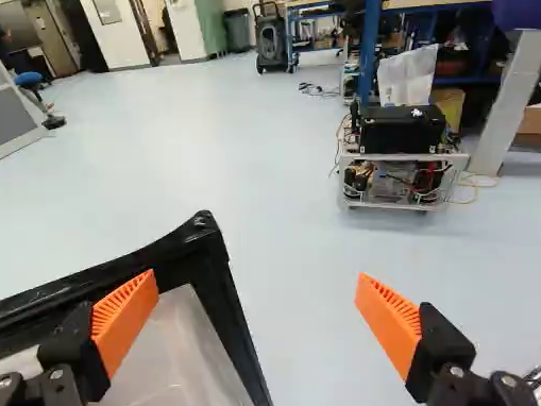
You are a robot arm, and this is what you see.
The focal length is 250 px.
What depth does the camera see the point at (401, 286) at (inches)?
approximately 39.4 in
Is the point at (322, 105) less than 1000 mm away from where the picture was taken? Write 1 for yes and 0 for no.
0
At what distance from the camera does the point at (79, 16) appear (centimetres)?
approximately 601.2 cm
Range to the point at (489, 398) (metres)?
approximately 0.095 m
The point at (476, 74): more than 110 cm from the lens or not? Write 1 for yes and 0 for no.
1
